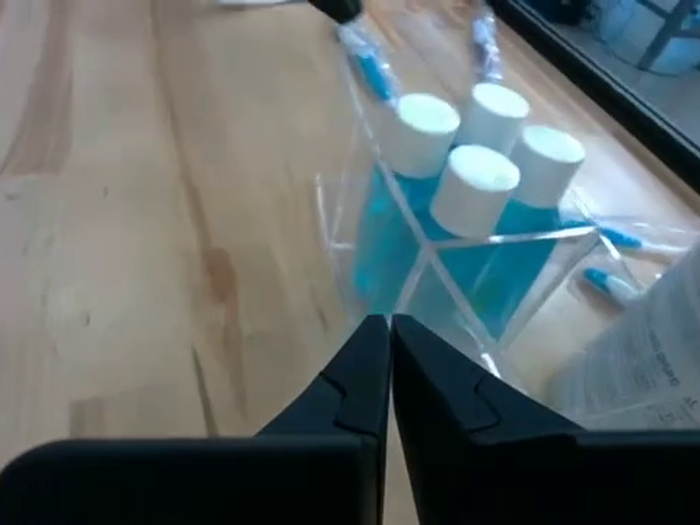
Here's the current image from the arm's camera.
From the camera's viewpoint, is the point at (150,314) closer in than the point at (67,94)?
Yes.
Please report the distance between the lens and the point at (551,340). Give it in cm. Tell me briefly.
It's roughly 23 cm from the lens.
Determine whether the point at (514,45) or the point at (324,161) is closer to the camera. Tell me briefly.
The point at (324,161), by the look of it.
